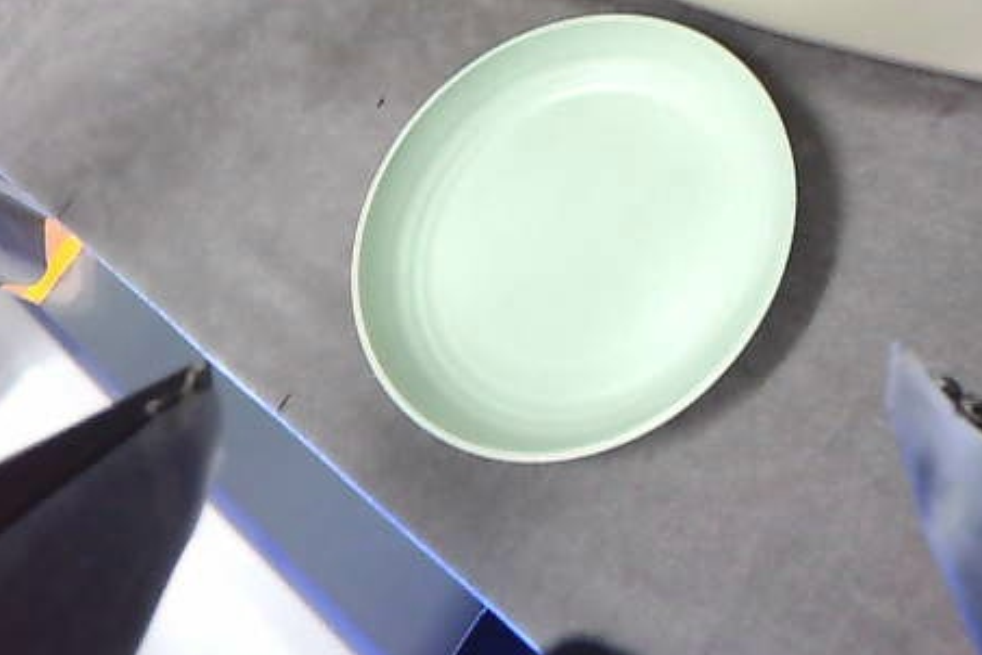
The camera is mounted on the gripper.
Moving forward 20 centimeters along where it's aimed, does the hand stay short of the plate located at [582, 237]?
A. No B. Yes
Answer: B
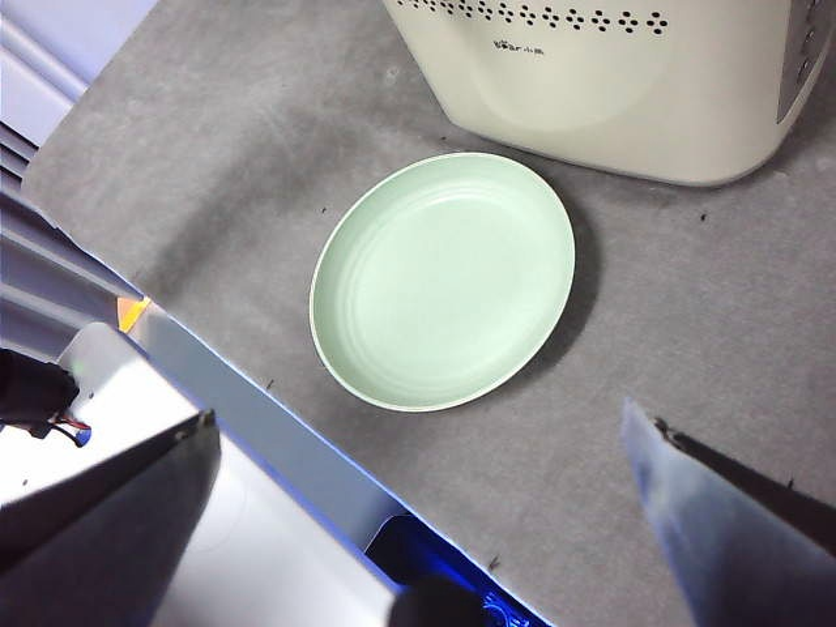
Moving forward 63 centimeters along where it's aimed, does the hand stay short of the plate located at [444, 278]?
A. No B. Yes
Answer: A
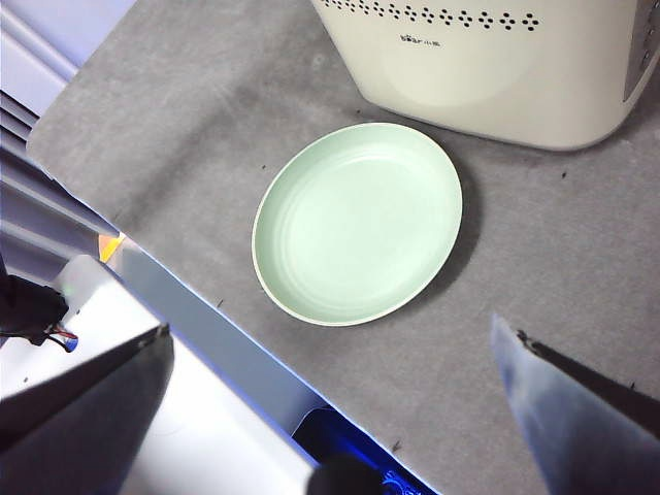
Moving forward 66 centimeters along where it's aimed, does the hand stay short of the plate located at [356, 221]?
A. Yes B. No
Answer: B
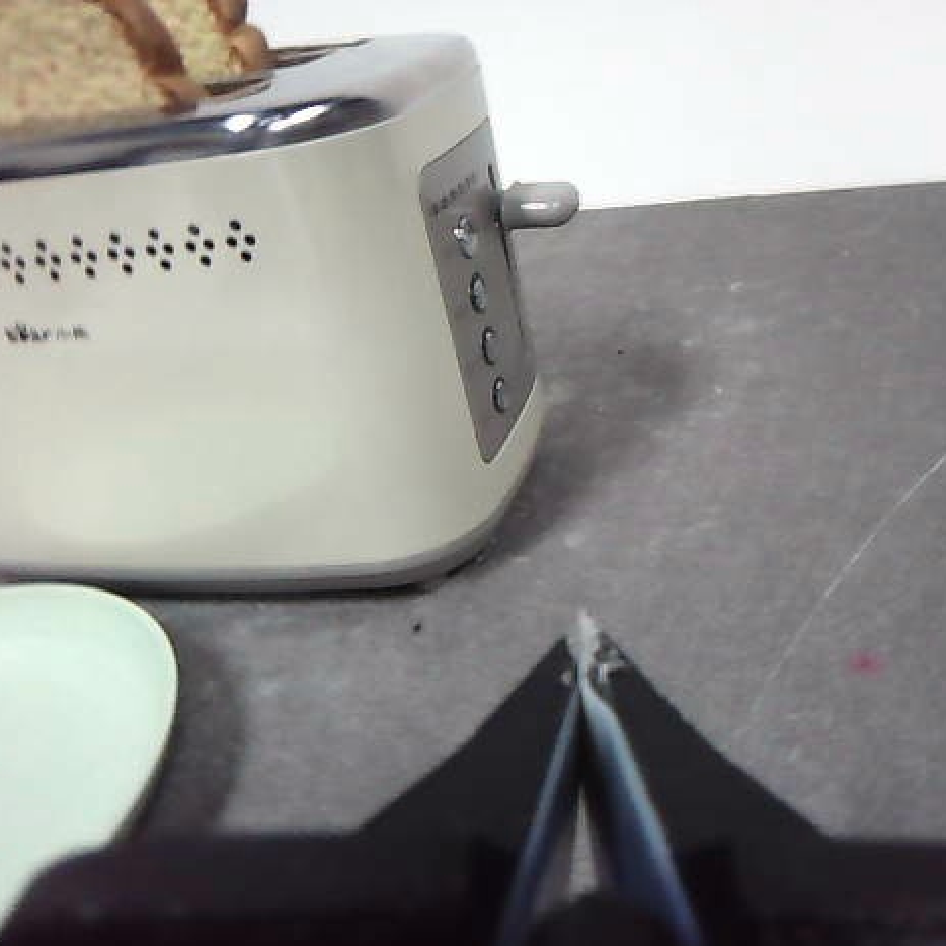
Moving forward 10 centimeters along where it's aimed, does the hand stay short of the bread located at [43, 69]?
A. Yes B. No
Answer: A
